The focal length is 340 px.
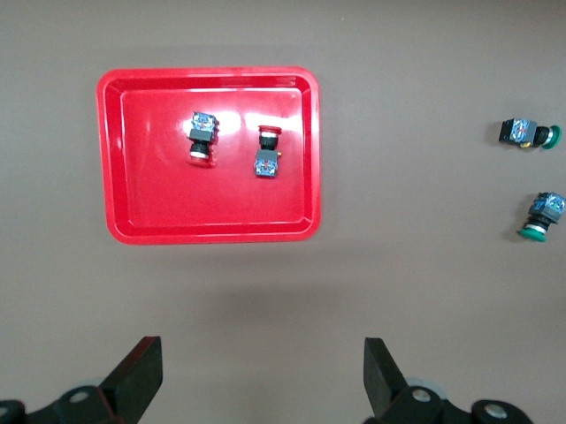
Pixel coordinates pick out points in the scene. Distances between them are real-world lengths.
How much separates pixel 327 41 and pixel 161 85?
26.5 cm

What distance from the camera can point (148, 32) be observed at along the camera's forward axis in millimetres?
520

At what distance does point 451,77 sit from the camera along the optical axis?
54.4 centimetres

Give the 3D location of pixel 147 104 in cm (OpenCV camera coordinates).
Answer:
(-21.6, -17.4, 53.2)

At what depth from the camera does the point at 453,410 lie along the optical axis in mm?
104

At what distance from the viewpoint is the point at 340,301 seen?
1.909 ft

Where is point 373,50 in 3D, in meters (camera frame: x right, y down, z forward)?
(0.138, -0.260, 0.535)

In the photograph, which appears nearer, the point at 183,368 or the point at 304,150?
the point at 304,150

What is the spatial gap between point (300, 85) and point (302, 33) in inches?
3.27

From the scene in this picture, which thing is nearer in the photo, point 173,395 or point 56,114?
point 56,114

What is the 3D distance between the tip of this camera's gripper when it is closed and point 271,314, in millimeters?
429

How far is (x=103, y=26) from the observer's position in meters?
0.52

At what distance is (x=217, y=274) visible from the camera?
0.57 metres

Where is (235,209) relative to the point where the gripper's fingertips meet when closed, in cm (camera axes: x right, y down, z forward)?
(-7.1, -7.2, 39.3)

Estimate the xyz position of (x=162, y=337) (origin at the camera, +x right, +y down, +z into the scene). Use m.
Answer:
(-0.210, 0.208, 0.579)

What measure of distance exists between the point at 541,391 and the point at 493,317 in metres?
0.17

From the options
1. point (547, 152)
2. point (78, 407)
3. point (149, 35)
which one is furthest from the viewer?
point (547, 152)

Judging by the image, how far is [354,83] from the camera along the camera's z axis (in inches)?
21.27

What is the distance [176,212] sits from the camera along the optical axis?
1.816 ft

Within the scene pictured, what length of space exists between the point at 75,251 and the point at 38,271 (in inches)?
2.81

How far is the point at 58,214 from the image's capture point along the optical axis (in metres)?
0.55

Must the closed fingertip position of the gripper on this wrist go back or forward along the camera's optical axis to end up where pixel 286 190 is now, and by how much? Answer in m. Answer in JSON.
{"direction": "forward", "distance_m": 0.392}

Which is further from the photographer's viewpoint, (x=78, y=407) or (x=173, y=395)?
(x=173, y=395)

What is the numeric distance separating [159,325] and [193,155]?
292mm

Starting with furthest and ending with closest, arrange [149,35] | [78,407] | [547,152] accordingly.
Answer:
[547,152]
[149,35]
[78,407]

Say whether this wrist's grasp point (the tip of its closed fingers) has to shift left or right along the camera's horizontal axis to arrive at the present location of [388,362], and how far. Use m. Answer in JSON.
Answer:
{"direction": "right", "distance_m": 0.049}

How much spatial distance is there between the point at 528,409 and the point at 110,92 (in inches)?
35.05
